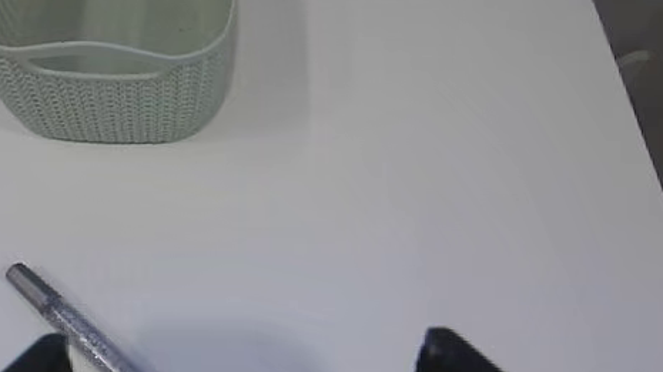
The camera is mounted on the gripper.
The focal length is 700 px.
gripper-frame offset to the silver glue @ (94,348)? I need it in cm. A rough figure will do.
The fingertips will meet the silver glue @ (94,348) after a gripper-frame move of 7 cm left, 15 cm down and 20 cm forward.
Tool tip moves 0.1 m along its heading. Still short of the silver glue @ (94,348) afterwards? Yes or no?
yes
